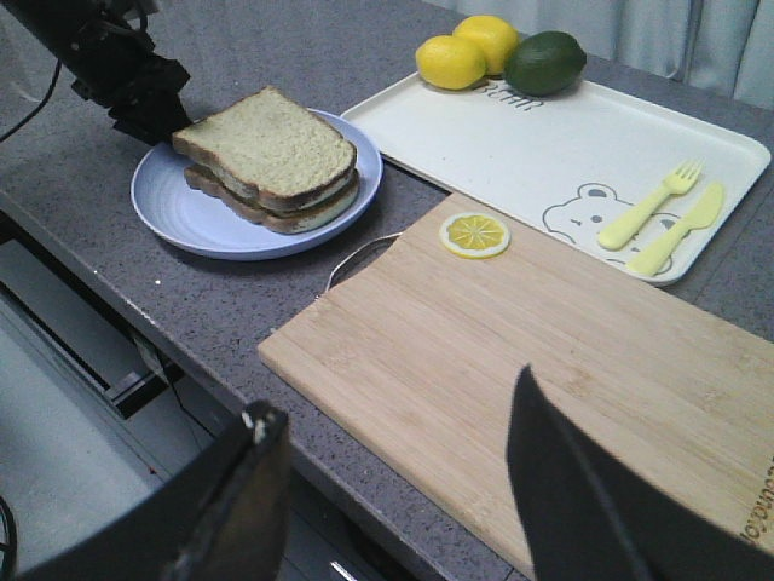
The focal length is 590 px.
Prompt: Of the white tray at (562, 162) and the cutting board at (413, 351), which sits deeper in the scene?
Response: white tray

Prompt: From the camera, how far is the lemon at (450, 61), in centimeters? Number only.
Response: 66.7

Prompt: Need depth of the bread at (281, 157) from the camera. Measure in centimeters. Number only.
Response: 51.7

